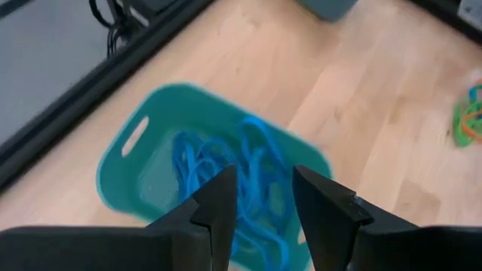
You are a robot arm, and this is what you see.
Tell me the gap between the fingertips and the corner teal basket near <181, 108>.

12.4 cm away.

